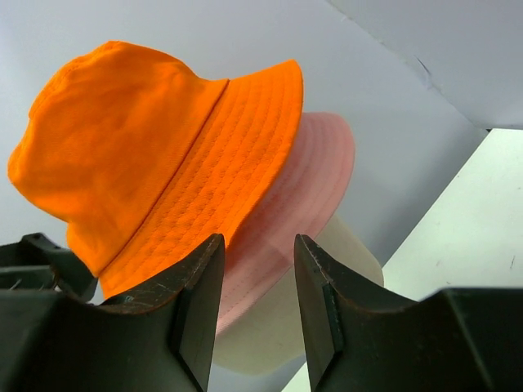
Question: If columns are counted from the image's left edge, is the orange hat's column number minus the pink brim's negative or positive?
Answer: negative

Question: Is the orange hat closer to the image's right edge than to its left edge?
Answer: no

